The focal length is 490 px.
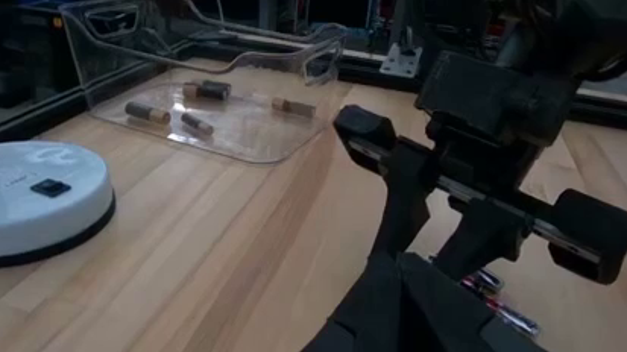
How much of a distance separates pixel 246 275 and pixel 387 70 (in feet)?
1.532

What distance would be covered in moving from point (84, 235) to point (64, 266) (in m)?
0.029

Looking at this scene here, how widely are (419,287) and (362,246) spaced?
0.278 m

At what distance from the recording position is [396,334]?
0.229 feet

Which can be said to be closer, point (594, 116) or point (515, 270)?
point (515, 270)

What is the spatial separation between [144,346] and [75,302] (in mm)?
57

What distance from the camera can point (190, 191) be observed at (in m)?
0.410

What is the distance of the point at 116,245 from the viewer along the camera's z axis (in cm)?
34.0

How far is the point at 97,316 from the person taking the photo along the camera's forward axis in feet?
0.921

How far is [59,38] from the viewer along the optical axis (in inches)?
95.09

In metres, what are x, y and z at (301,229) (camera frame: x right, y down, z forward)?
(-0.009, 0.041, 0.372)

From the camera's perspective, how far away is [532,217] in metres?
0.257

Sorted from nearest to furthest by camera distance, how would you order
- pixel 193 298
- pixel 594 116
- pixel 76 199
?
pixel 193 298 < pixel 76 199 < pixel 594 116

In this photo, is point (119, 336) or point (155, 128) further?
point (155, 128)

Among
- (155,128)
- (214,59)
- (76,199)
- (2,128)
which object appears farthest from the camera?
(214,59)

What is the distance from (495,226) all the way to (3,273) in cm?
29.1

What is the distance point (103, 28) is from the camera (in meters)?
0.547

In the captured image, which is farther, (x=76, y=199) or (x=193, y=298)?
(x=76, y=199)

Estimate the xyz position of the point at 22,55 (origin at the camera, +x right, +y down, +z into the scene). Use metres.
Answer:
(-1.471, -0.609, 2.588)

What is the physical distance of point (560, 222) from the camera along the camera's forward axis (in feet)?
0.790

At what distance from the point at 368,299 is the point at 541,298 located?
0.289 m

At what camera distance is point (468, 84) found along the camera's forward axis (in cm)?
24.0

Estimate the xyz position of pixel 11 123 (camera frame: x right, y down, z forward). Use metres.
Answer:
(-0.269, -0.046, 0.455)
